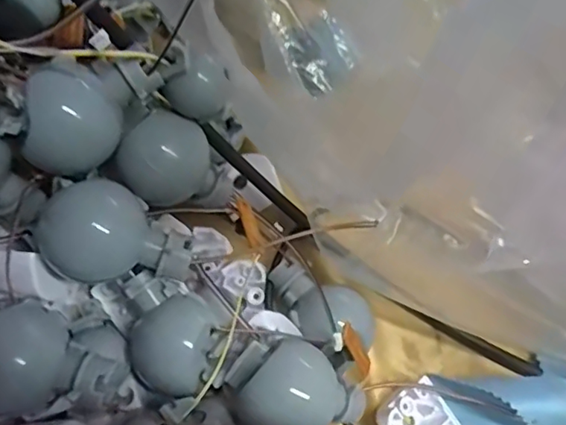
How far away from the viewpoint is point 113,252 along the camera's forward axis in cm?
19.5

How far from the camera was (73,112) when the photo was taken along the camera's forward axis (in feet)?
0.615

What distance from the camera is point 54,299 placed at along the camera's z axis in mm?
210

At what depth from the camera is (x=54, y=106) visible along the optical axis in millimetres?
183

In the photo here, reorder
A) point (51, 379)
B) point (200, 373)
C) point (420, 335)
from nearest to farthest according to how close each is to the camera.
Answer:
point (51, 379), point (200, 373), point (420, 335)

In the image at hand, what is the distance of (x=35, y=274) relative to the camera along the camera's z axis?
19.8cm

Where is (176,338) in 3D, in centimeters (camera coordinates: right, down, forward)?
(-3.8, 4.5, 20.2)

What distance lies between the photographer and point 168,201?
0.721ft

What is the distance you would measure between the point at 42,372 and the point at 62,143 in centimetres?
7.6

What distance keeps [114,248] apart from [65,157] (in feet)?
0.116

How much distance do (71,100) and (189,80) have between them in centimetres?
4.2

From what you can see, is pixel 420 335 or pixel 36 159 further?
pixel 420 335

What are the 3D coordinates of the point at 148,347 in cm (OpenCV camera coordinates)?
(-4.9, 4.9, 20.3)

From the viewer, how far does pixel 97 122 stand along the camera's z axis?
193 mm

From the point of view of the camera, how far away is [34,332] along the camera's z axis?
7.22 inches

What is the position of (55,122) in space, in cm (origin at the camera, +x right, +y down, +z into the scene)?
(-7.5, -3.0, 18.4)

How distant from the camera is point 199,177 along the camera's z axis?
22.5 cm

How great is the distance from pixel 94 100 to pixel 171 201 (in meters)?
0.050

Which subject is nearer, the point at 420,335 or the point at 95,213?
the point at 95,213

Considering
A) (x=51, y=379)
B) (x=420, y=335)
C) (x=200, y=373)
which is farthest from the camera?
(x=420, y=335)

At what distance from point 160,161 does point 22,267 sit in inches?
2.41

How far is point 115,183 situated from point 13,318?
0.057m
